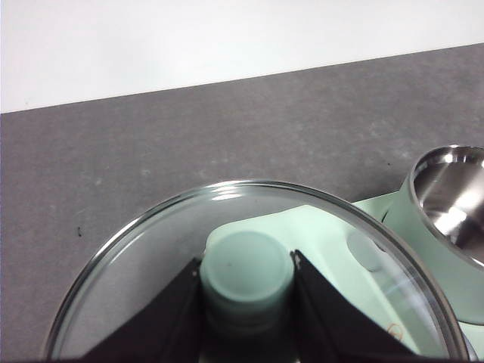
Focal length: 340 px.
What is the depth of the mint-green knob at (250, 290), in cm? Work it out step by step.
Actual span ≈ 2.9 cm
Endpoints: (239, 232), (259, 331)
Apparent span = √((259 − 239)² + (331 − 232)²) = 101 px
Depth = focal length × actual span ÷ apparent span = 340 × 2.9 ÷ 101 = 9.8 cm
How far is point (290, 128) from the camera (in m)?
0.59
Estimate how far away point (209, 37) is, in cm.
58.9
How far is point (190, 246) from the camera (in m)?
0.18
